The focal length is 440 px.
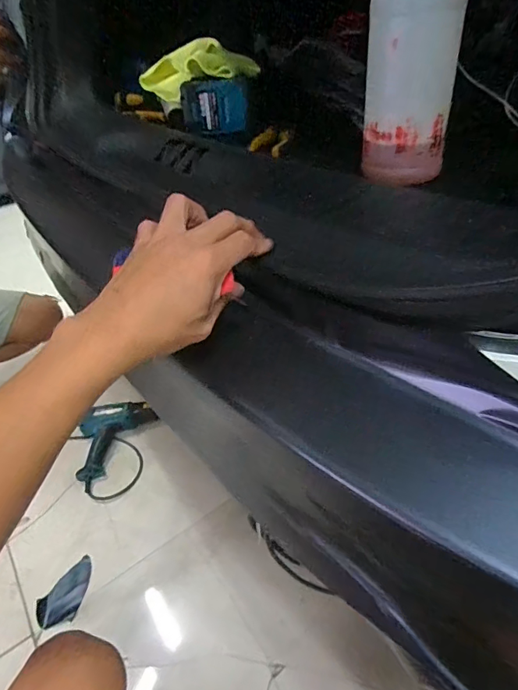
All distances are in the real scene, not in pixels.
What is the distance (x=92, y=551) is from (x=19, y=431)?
0.848 m

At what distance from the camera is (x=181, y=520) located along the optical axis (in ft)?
3.236

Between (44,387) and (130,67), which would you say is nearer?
(44,387)

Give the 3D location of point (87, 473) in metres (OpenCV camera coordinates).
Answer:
(-0.421, 0.315, 1.090)

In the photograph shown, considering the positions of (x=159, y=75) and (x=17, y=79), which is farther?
(x=17, y=79)

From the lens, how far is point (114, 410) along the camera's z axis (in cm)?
118.6

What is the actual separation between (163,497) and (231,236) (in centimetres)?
87.8

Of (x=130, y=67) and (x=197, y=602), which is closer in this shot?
(x=197, y=602)

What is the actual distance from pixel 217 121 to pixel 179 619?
0.902 metres

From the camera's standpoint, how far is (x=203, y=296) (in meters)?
0.292

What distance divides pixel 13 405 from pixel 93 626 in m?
0.802

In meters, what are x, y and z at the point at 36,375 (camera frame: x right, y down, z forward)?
(-0.128, 0.018, 0.256)

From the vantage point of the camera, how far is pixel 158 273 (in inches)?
11.28

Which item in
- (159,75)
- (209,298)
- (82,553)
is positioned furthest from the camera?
(82,553)

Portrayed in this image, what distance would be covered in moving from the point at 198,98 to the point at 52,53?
16.71 inches

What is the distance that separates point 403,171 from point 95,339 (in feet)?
1.180

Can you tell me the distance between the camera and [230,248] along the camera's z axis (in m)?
0.302

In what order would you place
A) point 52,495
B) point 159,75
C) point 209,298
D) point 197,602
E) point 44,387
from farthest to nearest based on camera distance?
1. point 52,495
2. point 197,602
3. point 159,75
4. point 209,298
5. point 44,387

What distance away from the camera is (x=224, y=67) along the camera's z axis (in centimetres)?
69.6

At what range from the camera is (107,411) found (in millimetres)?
1180

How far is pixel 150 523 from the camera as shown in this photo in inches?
39.22

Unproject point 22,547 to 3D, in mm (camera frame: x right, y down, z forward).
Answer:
(-514, 442, 967)

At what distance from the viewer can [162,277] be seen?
286 mm
